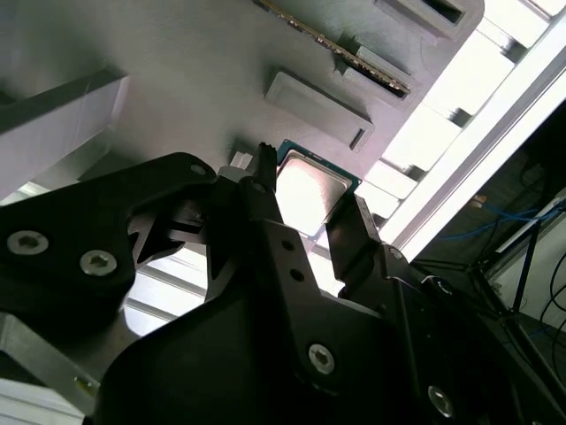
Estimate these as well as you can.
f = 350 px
Determine whether pixel <43, 132> or pixel <179, 193> is closer to the camera.
Pixel <179, 193>
distance from camera to pixel <299, 331> in m?
0.068 m
Depth to pixel <538, 174>, please. In m, please.
1.110 m
How long would a straight line from pixel <538, 174> to pixel <115, 35> be in m?
1.303 m
